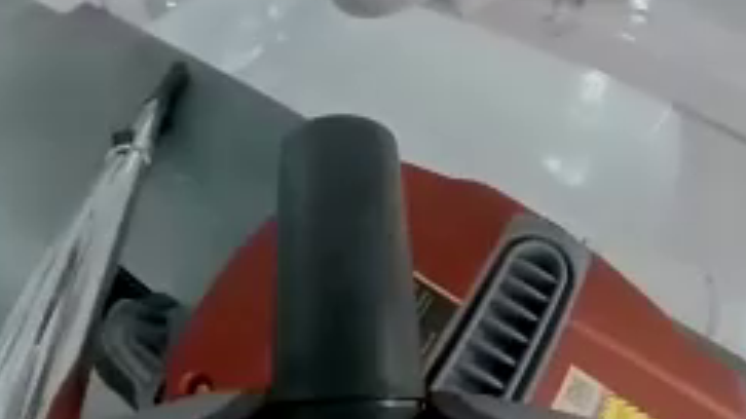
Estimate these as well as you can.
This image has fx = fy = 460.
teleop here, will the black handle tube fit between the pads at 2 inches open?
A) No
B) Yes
B) Yes
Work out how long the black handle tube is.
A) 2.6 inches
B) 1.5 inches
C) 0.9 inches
A) 2.6 inches
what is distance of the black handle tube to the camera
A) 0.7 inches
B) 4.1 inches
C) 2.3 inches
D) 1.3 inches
B) 4.1 inches
